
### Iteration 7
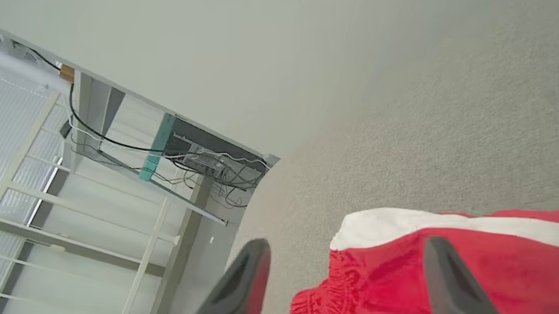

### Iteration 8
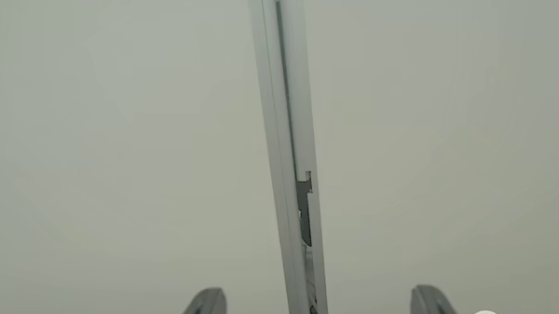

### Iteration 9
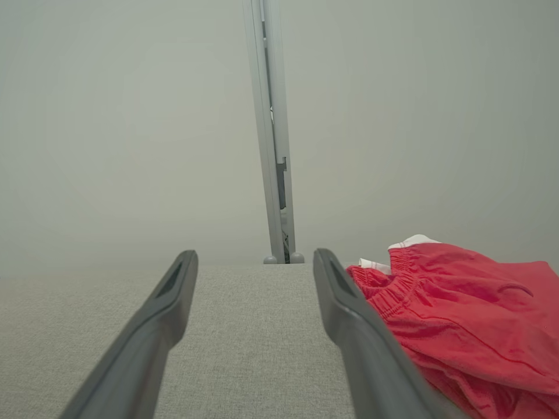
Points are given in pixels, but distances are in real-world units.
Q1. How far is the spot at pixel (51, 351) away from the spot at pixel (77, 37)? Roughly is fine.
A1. 68cm

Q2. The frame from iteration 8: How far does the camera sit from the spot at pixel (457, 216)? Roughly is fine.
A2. 67cm

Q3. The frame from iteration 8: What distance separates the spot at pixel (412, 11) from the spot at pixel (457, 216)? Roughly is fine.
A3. 30cm

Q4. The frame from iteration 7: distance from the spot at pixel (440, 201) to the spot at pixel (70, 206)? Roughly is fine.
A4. 234cm

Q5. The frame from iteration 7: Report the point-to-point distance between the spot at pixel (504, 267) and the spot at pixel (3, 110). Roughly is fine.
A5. 264cm

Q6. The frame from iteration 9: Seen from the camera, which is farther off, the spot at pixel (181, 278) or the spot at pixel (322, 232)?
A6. the spot at pixel (322, 232)

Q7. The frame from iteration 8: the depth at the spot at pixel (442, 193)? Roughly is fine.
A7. 67cm

